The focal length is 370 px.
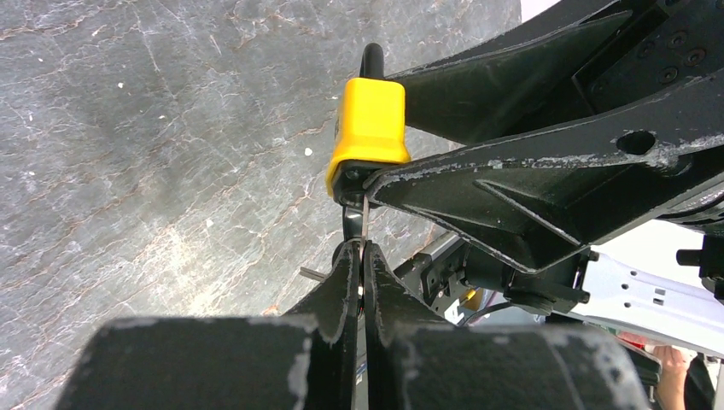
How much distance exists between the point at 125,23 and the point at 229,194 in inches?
4.53

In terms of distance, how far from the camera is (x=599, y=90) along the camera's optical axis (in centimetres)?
14.7

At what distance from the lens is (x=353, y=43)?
0.331 metres

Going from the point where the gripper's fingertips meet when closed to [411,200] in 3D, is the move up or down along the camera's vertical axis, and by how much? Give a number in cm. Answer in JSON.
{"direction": "up", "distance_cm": 2.1}

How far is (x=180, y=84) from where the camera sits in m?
0.230

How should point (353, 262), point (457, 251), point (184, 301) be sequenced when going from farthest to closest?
point (457, 251)
point (184, 301)
point (353, 262)

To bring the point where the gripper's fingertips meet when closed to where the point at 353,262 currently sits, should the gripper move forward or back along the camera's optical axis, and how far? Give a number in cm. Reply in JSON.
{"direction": "back", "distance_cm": 3.0}

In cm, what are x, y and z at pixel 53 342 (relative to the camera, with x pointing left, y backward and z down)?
(16.8, -19.6, 7.3)

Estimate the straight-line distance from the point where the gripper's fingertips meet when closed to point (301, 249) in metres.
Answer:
0.170

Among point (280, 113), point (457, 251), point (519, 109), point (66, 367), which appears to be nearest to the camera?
point (519, 109)

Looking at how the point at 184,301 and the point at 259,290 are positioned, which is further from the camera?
the point at 259,290

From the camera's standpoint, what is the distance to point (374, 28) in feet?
1.139

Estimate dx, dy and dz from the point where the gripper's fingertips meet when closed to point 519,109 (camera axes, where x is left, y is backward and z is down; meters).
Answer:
(-0.070, -0.016, -0.062)

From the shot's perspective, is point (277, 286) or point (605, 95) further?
point (277, 286)

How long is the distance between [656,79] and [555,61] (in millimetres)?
35

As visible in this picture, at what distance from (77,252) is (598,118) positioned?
251 millimetres

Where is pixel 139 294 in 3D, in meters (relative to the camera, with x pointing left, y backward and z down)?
(0.139, -0.224, 0.053)

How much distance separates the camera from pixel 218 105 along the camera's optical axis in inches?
9.77

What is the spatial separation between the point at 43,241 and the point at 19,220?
0.014 metres

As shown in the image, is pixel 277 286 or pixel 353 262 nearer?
pixel 353 262

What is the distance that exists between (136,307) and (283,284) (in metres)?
0.106

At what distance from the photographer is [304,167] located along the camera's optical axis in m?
0.304

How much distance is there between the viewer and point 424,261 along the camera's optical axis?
17.23 inches

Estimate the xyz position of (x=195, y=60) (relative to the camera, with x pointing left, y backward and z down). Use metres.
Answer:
(0.110, -0.234, -0.094)

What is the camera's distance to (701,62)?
0.119m

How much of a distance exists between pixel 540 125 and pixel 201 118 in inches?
7.96

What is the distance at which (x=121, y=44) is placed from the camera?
205mm
